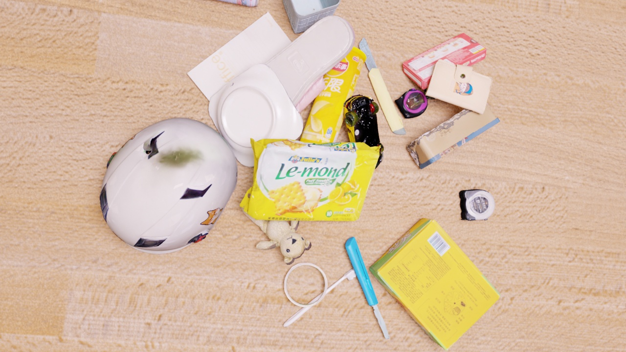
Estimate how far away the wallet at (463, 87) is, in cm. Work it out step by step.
Edge pixels: (431, 75), (489, 95)
True span ≈ 11.7 cm
Span in the image = √((489 - 431)² + (95 - 75)²) = 61 px
Focal length ≈ 450 px
Depth = focal length · true span / span in the image = 450 · 11.7 / 61 = 86.3 cm
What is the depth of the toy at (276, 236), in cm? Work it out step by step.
Edge pixels: (247, 215), (311, 246)
True span ≈ 13.8 cm
Span in the image = √((311 - 247)² + (246 - 215)²) = 71 px
Depth = focal length · true span / span in the image = 450 · 13.8 / 71 = 87.5 cm
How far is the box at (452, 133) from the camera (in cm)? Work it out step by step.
Edge pixels: (412, 158), (490, 110)
True span ≈ 18.4 cm
Span in the image = √((490 - 412)² + (158 - 110)²) = 92 px
Depth = focal length · true span / span in the image = 450 · 18.4 / 92 = 90.0 cm
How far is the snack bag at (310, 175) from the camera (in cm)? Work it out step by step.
Edge pixels: (253, 176), (370, 182)
True span ≈ 21.8 cm
Span in the image = √((370 - 253)² + (182 - 176)²) = 117 px
Depth = focal length · true span / span in the image = 450 · 21.8 / 117 = 83.8 cm
